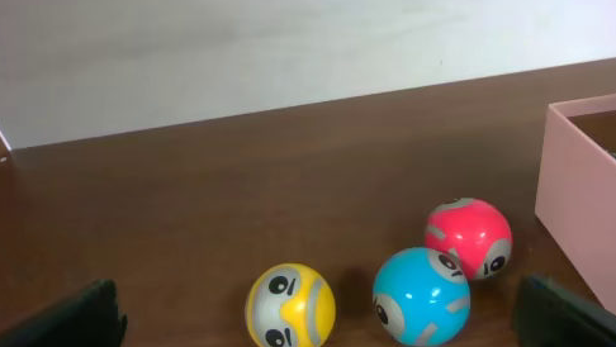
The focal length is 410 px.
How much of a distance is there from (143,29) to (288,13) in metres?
0.209

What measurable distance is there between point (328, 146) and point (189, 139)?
218 mm

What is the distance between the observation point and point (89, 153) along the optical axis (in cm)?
62.6

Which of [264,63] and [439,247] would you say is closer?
[439,247]

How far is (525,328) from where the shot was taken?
9.1cm

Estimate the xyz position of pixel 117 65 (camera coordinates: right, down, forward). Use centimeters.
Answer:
(-28.4, -16.2, 61.4)

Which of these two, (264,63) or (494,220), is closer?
(494,220)

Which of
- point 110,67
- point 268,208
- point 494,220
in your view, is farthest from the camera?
point 110,67

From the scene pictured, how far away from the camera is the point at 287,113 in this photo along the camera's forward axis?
61.9 centimetres

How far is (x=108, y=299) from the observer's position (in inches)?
3.65

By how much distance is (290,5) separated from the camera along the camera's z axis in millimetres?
554

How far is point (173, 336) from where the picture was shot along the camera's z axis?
309 millimetres

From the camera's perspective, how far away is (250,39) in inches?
22.96

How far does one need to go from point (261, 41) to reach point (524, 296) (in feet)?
1.804

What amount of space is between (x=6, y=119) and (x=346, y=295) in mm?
659

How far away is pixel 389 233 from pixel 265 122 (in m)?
0.311

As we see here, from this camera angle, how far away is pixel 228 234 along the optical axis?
1.303ft

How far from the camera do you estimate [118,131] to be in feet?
2.222

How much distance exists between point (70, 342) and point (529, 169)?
41.0 cm

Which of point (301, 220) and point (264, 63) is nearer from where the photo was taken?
point (301, 220)

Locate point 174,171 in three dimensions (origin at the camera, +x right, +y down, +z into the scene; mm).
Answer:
(-168, -3, 526)

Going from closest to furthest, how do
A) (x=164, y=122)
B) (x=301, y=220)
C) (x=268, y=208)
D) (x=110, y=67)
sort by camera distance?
1. (x=301, y=220)
2. (x=268, y=208)
3. (x=110, y=67)
4. (x=164, y=122)

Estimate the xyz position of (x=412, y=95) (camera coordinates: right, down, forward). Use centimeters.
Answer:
(15.2, -11.4, 58.9)
